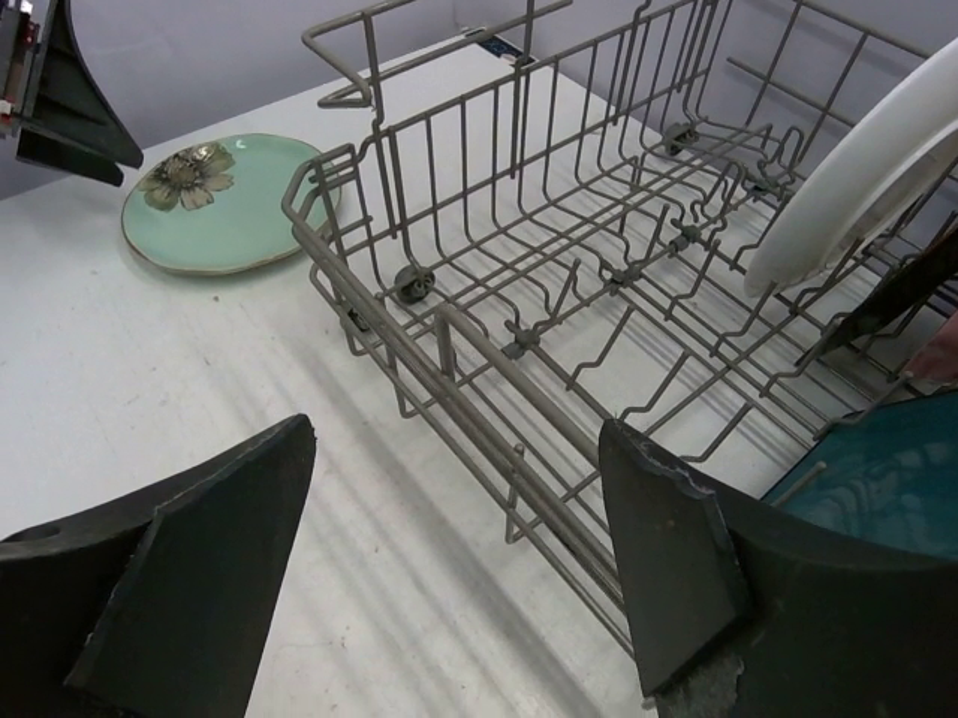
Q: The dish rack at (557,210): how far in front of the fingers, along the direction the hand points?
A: 38.9 cm
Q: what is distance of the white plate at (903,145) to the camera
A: 31.3 cm
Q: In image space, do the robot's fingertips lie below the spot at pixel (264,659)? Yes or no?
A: no
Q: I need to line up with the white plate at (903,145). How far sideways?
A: right 23.4 cm
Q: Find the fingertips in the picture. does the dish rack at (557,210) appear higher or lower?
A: higher
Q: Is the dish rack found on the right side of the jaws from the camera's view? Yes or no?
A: yes
